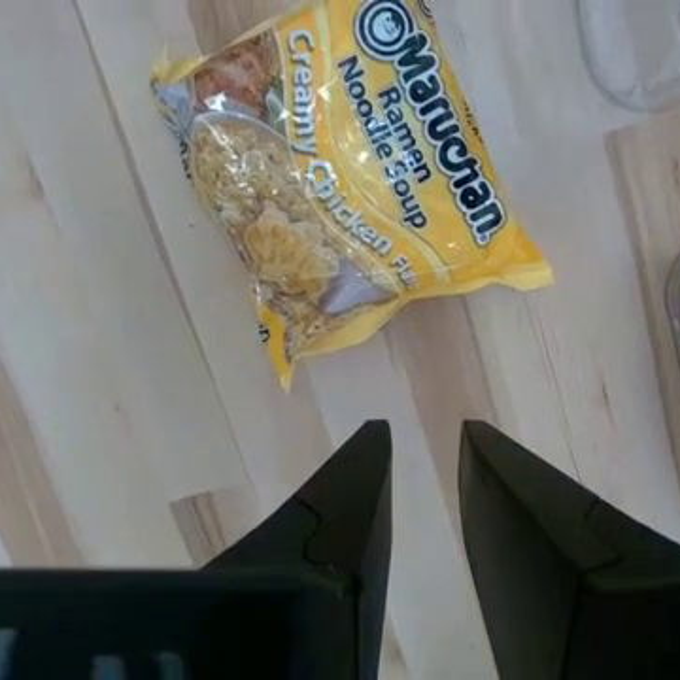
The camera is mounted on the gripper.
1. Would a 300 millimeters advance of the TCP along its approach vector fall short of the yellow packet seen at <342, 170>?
no
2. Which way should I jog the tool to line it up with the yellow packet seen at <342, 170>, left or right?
left
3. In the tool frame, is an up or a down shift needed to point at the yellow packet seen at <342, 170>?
up
